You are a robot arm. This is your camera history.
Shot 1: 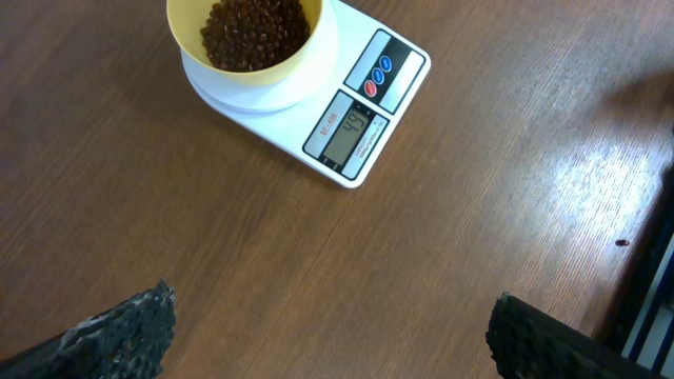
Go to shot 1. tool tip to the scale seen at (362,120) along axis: 24 cm
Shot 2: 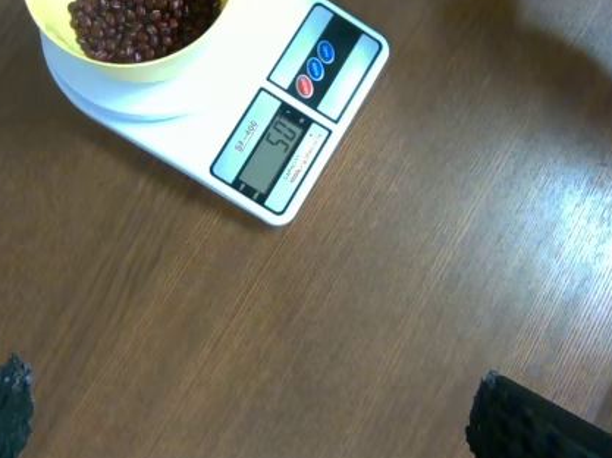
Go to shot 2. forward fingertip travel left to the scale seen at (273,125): 24 cm
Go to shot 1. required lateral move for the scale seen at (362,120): Right
